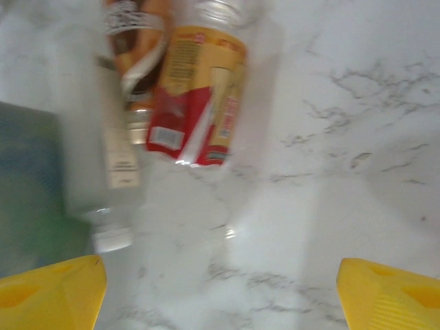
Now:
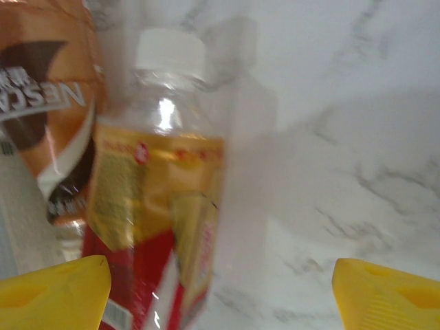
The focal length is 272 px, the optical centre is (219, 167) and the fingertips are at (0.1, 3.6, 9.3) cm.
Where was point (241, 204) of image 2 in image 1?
[254, 101]
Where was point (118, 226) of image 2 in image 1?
[180, 81]
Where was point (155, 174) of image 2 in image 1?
[205, 51]
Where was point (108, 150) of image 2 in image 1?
[180, 38]
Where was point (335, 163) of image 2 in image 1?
[317, 69]
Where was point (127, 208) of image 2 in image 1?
[187, 69]
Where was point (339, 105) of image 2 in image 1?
[323, 31]
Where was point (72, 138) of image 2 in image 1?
[151, 51]
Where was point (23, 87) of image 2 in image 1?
[128, 12]
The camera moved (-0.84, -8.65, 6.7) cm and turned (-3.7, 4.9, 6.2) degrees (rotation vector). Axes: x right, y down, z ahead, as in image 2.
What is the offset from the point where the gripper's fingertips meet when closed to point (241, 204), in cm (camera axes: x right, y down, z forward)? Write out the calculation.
Same point in image 1: (254, 101)
Lens distortion: small
With the camera's turn undone = (254, 101) rotated by (3.7, -4.9, -6.2) degrees = (223, 80)
Disparity in y = 80 − 204 = -124 px
Pixels from centre = 80 − 167 = -87 px
Depth = (focal length × move down − pixels from centre × move ahead) ÷ disparity = (272 × (-8.65) − (-87) × 6.7) ÷ (-124) = (-2352.8 − (-582.9)) ÷ (-124) = -1769.9 ÷ (-124) = 14.3 cm
Right of the camera = (x − centre x) × depth ÷ focal length = (241 − 219) × 14.3 ÷ 272 = 1.2 cm
Down from the camera = (y − centre y) × depth ÷ focal length = (204 − 167) × 14.3 ÷ 272 = 1.9 cm
From the fingertips = (right, down, depth) − fingertips = (1.2, 1.9, 14.3) − (0.1, 3.6, 9.3) = (1.1, -1.7, 5.0) cm
Would closing now pinch that exact spot? no
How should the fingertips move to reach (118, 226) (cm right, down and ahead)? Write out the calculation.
Same point in image 1: (180, 81)
Lens distortion: small
With the camera's turn undone = (180, 81) rotated by (3.7, -4.9, -6.2) degrees = (144, 66)
Disparity in y = 66 − 226 = -160 px
Pixels from centre = 66 − 167 = -101 px
Depth = (focal length × move down − pixels from centre × move ahead) ÷ disparity = (272 × (-8.65) − (-101) × 6.7) ÷ (-160) = (-2352.8 − (-676.7)) ÷ (-160) = -1676.1 ÷ (-160) = 10.5 cm
Right of the camera = (x − centre x) × depth ÷ focal length = (118 − 219) × 10.5 ÷ 272 = -3.9 cm
Down from the camera = (y − centre y) × depth ÷ focal length = (226 − 167) × 10.5 ÷ 272 = 2.3 cm
From the fingertips = (right, down, depth) − fingertips = (-3.9, 2.3, 10.5) − (0.1, 3.6, 9.3) = (-4.0, -1.3, 1.2) cm
Would closing now pinch that exact spot? maybe
